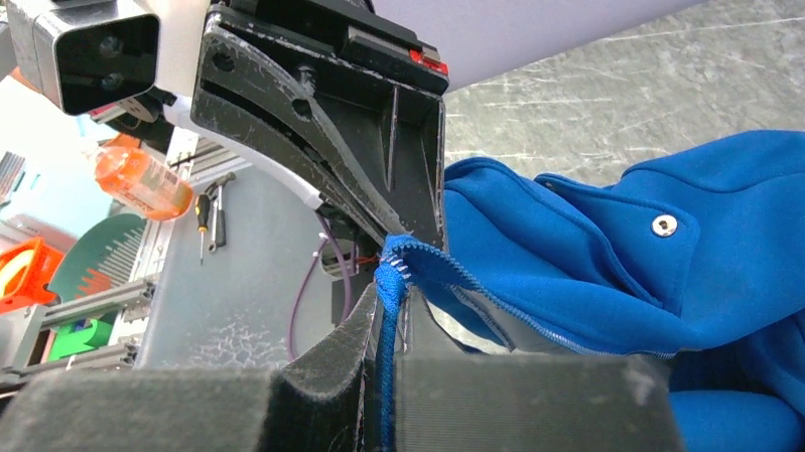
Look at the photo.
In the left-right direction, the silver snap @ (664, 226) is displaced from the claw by 149 mm to the right.
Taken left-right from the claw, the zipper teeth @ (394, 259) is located 1 mm to the left.
